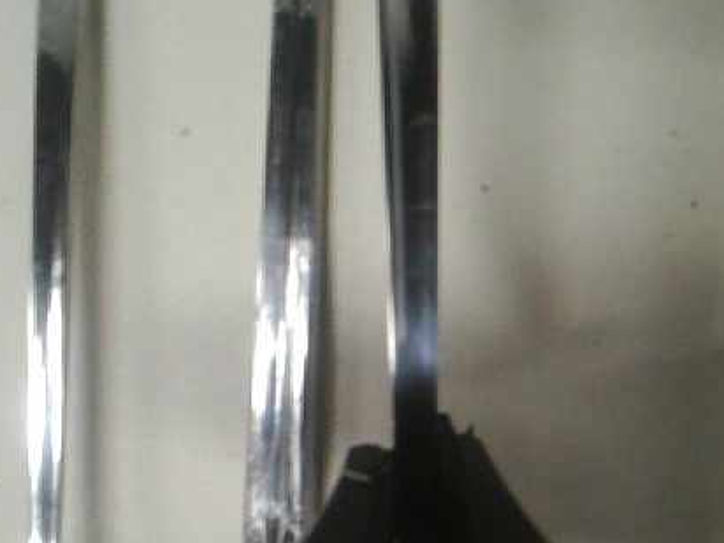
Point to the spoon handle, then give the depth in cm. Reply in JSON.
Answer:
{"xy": [410, 190], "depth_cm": 11.0}

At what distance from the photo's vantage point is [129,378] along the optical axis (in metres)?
0.16

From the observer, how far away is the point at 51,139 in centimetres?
15.9

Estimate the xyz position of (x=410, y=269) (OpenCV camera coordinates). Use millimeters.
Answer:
(6, 0, 111)

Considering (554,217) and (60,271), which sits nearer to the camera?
(554,217)

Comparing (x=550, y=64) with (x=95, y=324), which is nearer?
(x=550, y=64)

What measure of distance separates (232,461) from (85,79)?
73 mm

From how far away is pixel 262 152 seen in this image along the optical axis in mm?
150

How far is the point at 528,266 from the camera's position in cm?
13.9

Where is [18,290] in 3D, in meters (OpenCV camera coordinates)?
(-0.064, 0.004, 0.166)

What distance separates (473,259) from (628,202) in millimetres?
26

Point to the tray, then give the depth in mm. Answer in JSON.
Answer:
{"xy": [638, 224], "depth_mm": 133}

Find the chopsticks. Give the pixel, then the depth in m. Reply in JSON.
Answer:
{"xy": [296, 224], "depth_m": 0.149}

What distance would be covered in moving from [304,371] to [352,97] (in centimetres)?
4.8

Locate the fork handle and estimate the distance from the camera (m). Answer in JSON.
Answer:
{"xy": [55, 224], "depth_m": 0.161}

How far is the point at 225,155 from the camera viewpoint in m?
0.15

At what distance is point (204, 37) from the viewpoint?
15.0 centimetres

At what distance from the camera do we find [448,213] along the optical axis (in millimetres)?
142

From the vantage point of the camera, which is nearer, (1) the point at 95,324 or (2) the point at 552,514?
(2) the point at 552,514

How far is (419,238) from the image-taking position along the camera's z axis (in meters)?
0.11

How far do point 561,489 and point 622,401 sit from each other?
0.059 feet
